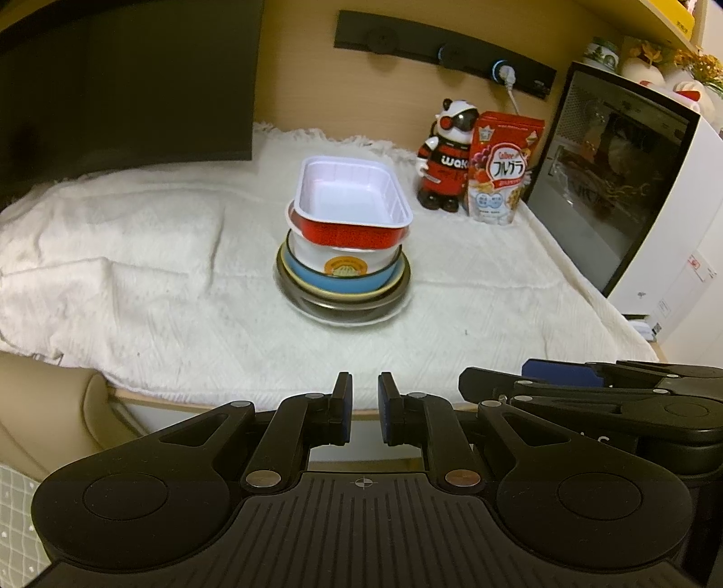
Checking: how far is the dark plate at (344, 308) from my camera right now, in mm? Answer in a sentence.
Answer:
The camera sees the dark plate at (344, 308) at a depth of 387 millimeters.
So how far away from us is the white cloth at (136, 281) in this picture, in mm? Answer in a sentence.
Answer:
Along the camera's viewing axis, the white cloth at (136, 281) is 403 millimeters out.
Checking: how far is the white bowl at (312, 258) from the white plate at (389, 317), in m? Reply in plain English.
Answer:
Straight-line distance, the white bowl at (312, 258) to the white plate at (389, 317): 0.128 meters.
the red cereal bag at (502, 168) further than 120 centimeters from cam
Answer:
No.
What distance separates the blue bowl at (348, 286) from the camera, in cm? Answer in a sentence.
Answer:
Looking through the camera, the blue bowl at (348, 286) is about 38.2 centimeters away.
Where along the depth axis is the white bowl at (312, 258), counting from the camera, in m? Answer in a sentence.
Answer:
The white bowl at (312, 258) lies at roughly 0.364 meters from the camera.
